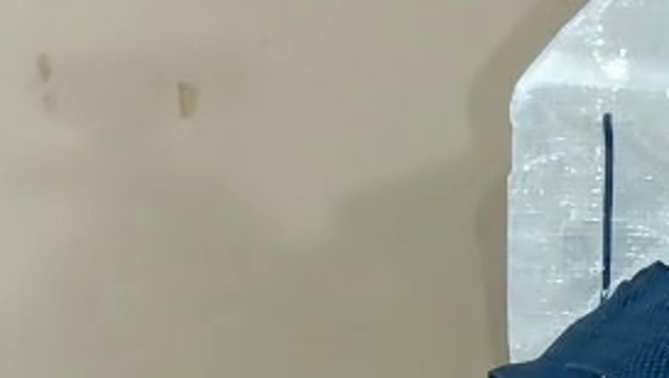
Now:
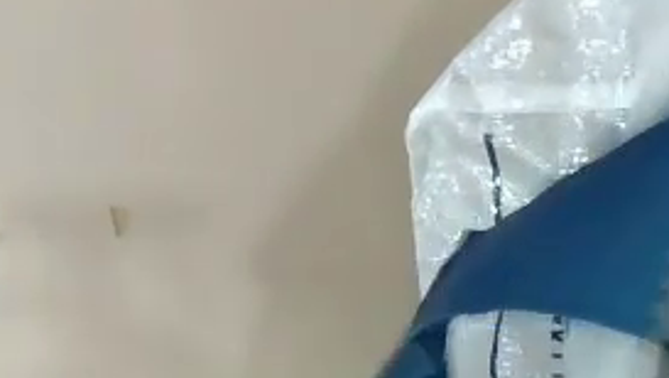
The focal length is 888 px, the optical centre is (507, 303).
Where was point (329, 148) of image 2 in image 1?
[422, 43]
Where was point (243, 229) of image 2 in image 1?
[318, 117]
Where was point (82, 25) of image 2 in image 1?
out of view
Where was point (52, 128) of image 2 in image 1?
out of view
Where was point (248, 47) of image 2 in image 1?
out of view
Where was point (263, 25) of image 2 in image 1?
out of view
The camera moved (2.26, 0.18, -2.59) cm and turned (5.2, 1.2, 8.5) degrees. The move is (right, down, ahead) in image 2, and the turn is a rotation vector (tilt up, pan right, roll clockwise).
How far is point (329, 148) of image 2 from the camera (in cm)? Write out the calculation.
In image 1: (422, 43)
Lens distortion: too large to triangulate
Depth: about 35.9 cm
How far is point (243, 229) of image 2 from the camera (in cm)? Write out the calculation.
In image 1: (318, 117)
Lens distortion: too large to triangulate
Depth: about 34.7 cm
